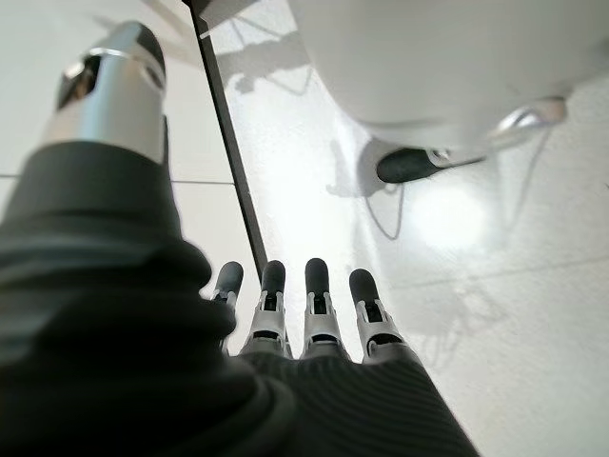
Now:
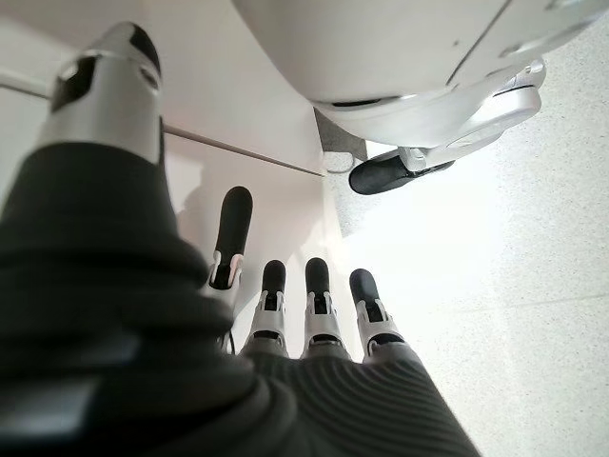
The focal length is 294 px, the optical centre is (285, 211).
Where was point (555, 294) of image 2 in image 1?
[442, 280]
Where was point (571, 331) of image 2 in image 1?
[461, 315]
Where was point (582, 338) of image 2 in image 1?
[472, 321]
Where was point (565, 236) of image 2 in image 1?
[445, 227]
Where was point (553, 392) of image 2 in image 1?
[452, 373]
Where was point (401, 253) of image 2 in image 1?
[314, 247]
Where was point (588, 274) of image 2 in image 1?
[470, 262]
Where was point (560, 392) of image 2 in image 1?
[459, 373]
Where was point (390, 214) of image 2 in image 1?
[303, 214]
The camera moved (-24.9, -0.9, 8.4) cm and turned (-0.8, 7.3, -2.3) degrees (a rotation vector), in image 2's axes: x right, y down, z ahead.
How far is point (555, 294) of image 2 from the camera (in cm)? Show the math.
In image 1: (442, 280)
Lens distortion: too large to triangulate
Depth ≈ 53.3 cm
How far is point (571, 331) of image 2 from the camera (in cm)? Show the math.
In image 1: (461, 315)
Lens distortion: too large to triangulate
Depth ≈ 53.3 cm
